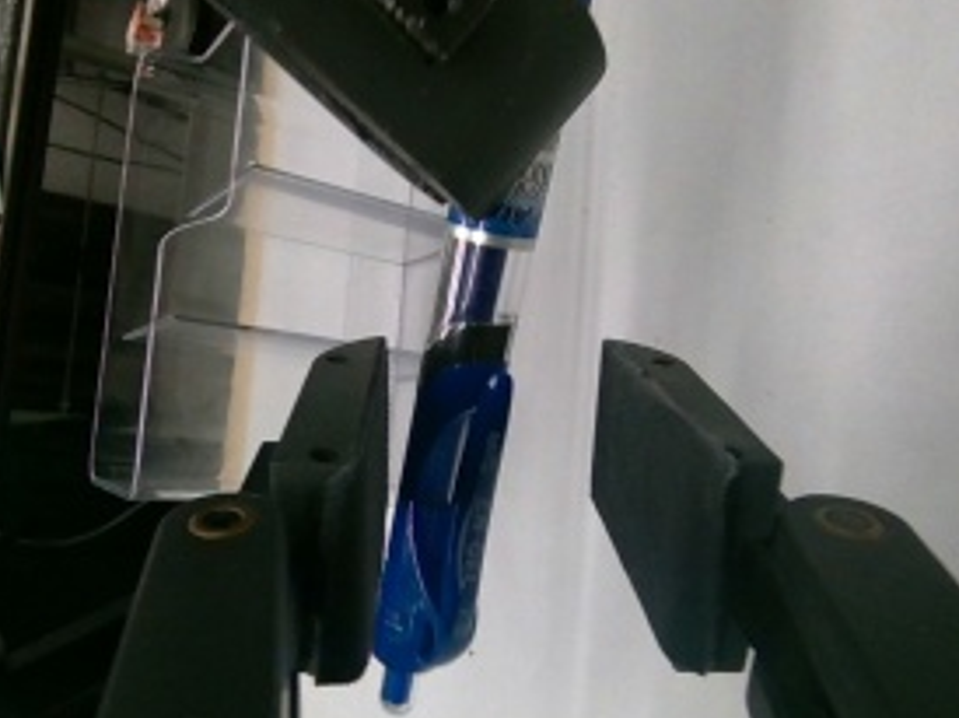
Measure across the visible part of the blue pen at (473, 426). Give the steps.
Actual size: about 1.2 cm
Edges: (416, 417), (506, 432)
Apparent size = sqrt((506 - 416)^2 + (432 - 417)^2) = 91 px
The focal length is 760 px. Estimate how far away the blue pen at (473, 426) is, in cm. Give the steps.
Depth = focal length * actual size / apparent size = 760 * 1.2 / 91 = 10.0 cm
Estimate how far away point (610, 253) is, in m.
0.198
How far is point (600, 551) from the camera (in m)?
0.190
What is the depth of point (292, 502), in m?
0.072
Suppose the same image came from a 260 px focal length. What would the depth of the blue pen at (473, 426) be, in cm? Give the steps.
Depth = focal length * actual size / apparent size = 260 * 1.2 / 91 = 3.4 cm
